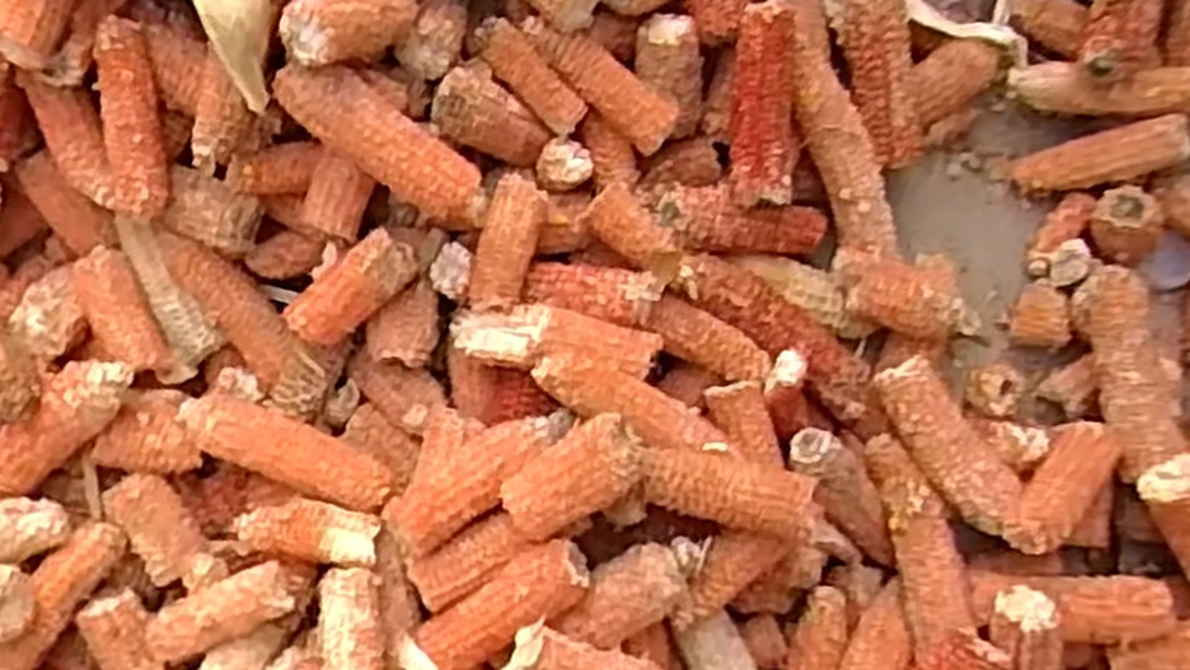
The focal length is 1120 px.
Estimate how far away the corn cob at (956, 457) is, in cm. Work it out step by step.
Edges: (886, 368), (1012, 530)
Real size ≈ 9.7 cm
Apparent size = √((1012 − 886)² + (530 − 368)²) = 205 px
Distance from the camera = focal length × real size ÷ apparent size = 1120 × 9.7 ÷ 205 = 53.0 cm
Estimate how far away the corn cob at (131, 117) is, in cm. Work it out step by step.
Edges: (117, 16), (145, 221)
Real size ≈ 9.6 cm
Apparent size = √((145 − 117)² + (221 − 16)²) = 207 px
Distance from the camera = focal length × real size ÷ apparent size = 1120 × 9.6 ÷ 207 = 51.9 cm
